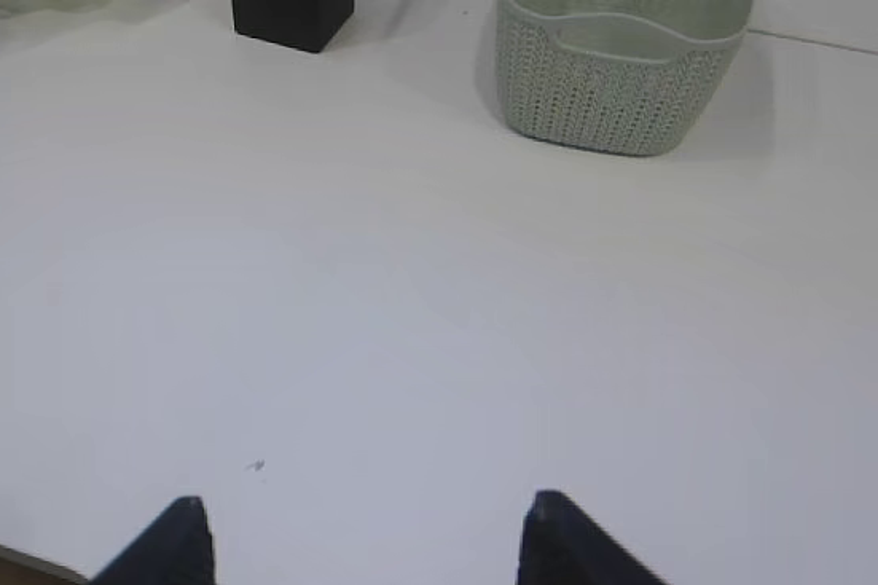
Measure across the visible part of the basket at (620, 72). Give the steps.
Actual size ≈ 13.7 cm
Opposite edges: (496, 78), (722, 78)
Apparent size = 722 − 496 = 226 px
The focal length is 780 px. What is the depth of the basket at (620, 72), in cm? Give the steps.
Distance from the camera = focal length × actual size ÷ apparent size = 780 × 13.7 ÷ 226 = 47.3 cm
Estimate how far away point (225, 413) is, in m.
0.389
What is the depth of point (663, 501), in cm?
36.6
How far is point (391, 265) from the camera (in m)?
0.456
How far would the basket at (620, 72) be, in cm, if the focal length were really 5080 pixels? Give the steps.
Distance from the camera = focal length × actual size ÷ apparent size = 5080 × 13.7 ÷ 226 = 307.9 cm
